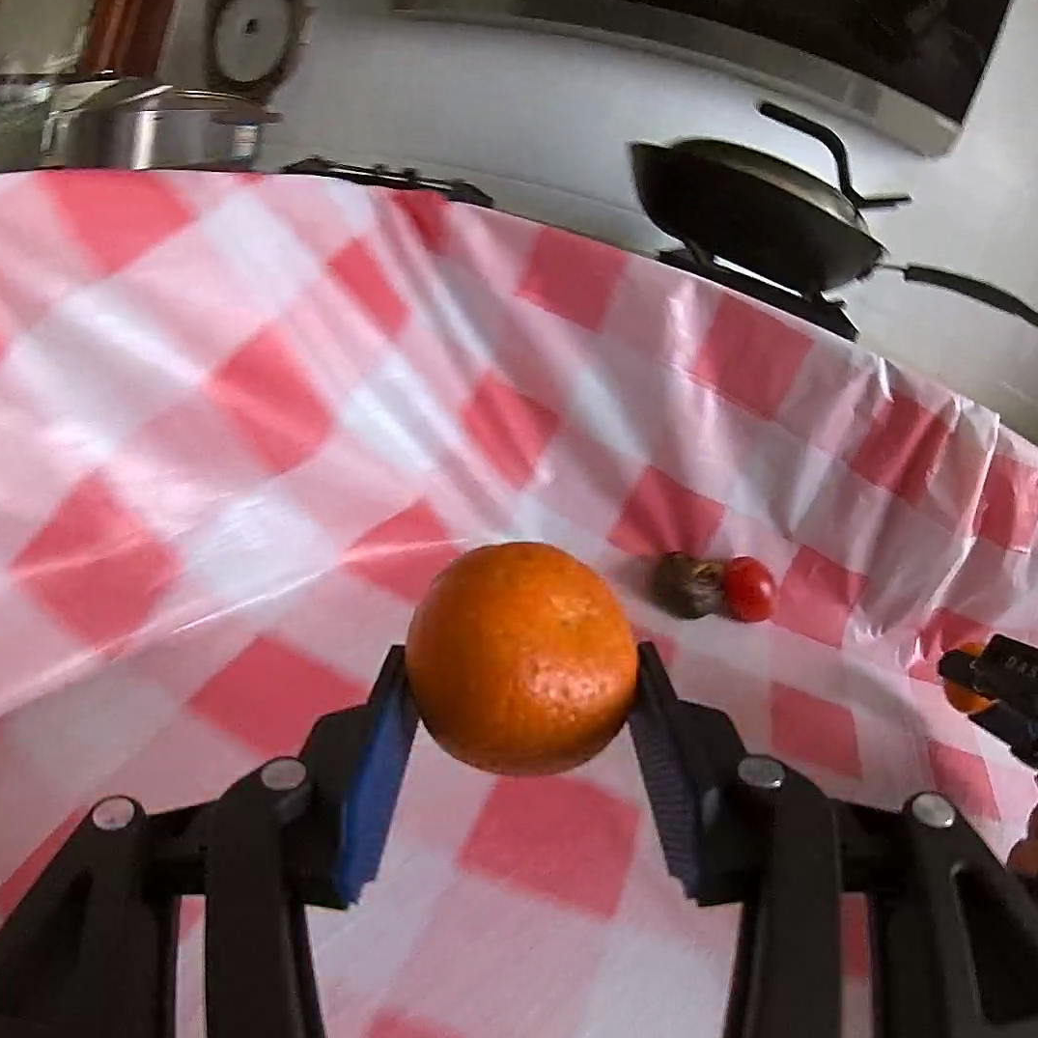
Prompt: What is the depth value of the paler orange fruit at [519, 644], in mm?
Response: 97 mm.

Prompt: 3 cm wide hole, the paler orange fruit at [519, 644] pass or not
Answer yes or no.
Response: No.

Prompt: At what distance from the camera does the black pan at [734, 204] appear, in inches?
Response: 19 in.

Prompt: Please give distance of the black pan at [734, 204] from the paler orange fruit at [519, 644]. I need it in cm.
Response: 53 cm.

